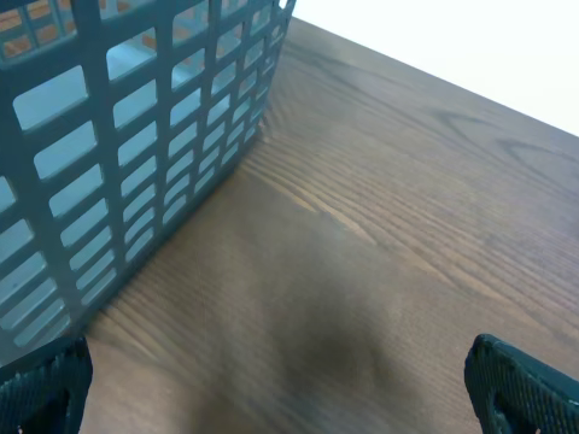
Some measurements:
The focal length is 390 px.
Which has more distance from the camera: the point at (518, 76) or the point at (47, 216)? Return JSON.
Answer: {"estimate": "point at (518, 76)"}
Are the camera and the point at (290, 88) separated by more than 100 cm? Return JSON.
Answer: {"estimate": false}
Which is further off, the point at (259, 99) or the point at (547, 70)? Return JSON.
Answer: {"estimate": "point at (547, 70)"}
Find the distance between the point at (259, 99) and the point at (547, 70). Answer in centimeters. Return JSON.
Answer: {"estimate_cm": 41.4}
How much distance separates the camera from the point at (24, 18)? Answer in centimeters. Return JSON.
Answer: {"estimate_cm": 33.6}
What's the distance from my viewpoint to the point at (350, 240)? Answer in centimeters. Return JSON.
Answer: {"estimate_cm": 34.6}
